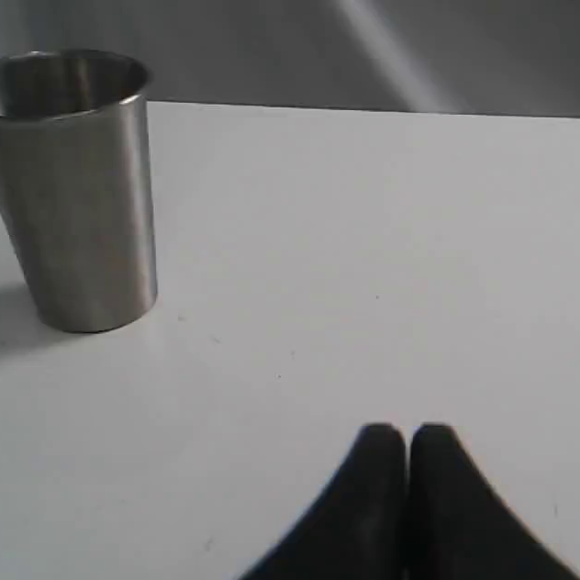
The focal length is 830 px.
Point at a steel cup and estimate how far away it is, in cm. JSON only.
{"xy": [63, 187], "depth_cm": 38.0}
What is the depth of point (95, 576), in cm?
31.3
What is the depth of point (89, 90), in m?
0.427
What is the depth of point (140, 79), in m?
0.403
